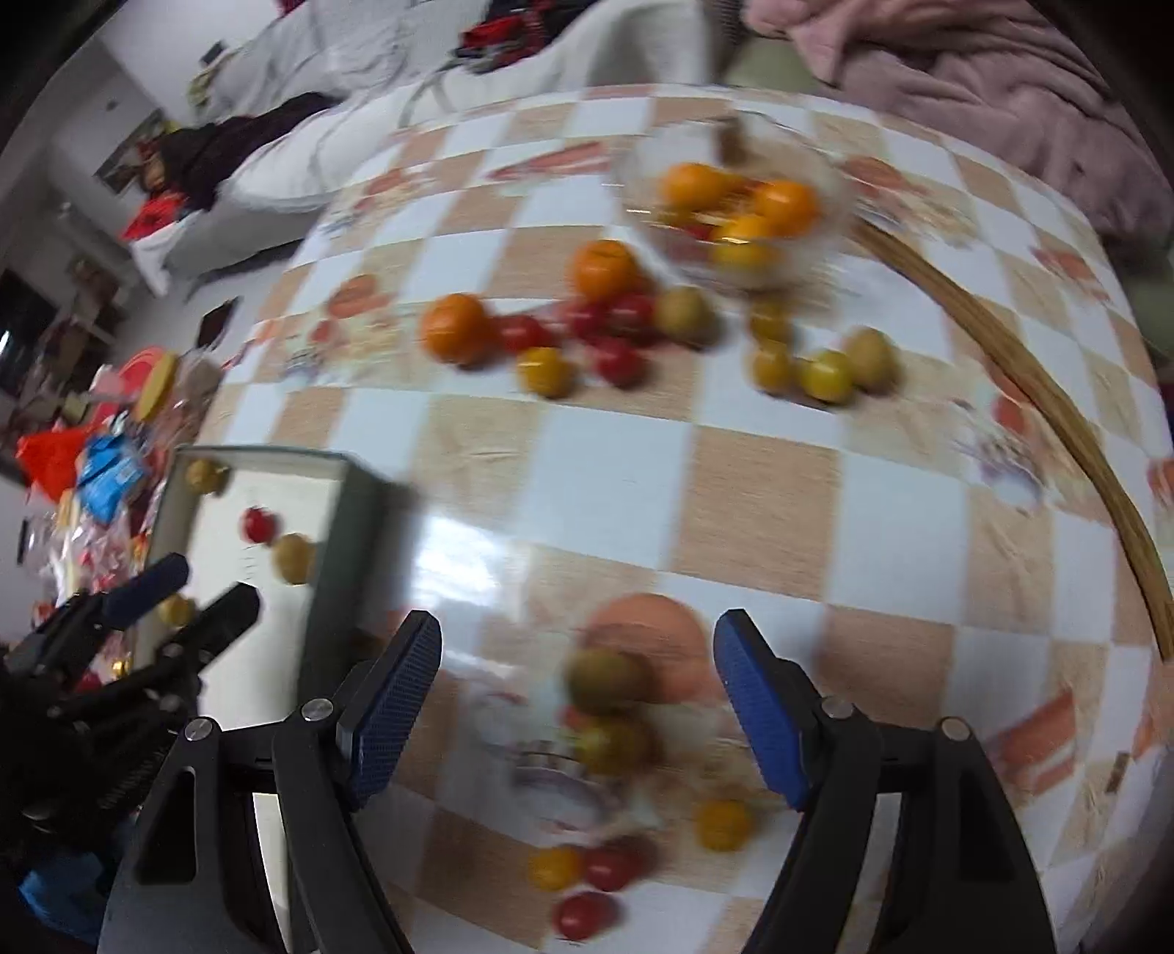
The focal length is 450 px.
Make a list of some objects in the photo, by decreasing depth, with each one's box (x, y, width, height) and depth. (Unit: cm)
- red cherry tomato: [241, 507, 35, 38], 21.1 cm
- red cherry tomato: [499, 314, 58, 41], 20.0 cm
- red cherry tomato: [559, 299, 49, 44], 19.6 cm
- yellow cherry tomato: [517, 347, 58, 52], 19.2 cm
- clear glass bowl: [612, 112, 241, 182], 19.1 cm
- red cherry tomato: [608, 292, 49, 52], 18.8 cm
- red cherry tomato: [594, 338, 52, 50], 18.6 cm
- yellow cherry tomato: [748, 294, 43, 49], 17.1 cm
- yellow cherry tomato: [751, 341, 41, 55], 16.8 cm
- yellow cherry tomato: [798, 350, 55, 54], 16.0 cm
- yellow cherry tomato: [711, 214, 68, 58], 15.2 cm
- yellow cherry tomato: [528, 845, 55, 47], 12.9 cm
- red cherry tomato: [583, 843, 60, 49], 12.4 cm
- yellow cherry tomato: [695, 799, 59, 53], 12.0 cm

